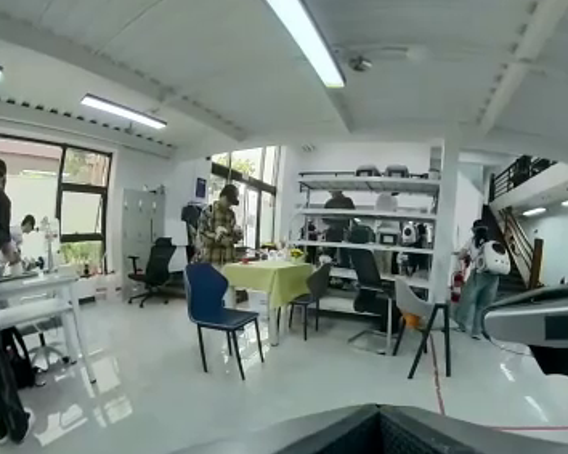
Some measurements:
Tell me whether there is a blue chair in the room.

Yes, there is a blue chair near the table in the middle of the room.

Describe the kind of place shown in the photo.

It is a bright indoor workspace with a shiny white floor, tables, chairs and metal shelving.

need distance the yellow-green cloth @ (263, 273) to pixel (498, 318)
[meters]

2.21 metres.

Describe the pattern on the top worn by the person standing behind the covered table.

The top has a plaid, checked pattern.

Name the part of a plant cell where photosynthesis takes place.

The chloroplast

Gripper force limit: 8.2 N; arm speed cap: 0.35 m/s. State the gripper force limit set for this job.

The gripper force limit is 8.2 N.

